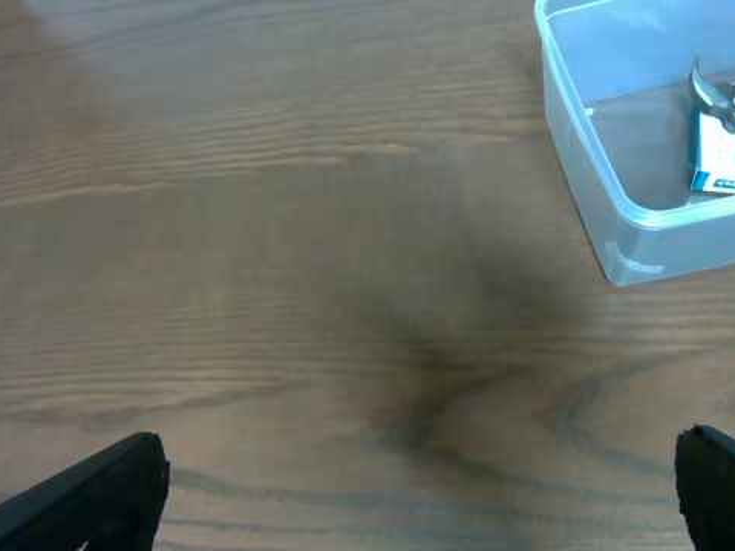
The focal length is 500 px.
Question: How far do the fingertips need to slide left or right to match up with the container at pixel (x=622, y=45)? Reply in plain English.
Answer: For the container: 0.132 m right.

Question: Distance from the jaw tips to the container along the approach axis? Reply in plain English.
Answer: 0.319 m from the fingertips.

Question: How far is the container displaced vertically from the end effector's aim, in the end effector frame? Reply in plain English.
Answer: Should be 0.065 m up.

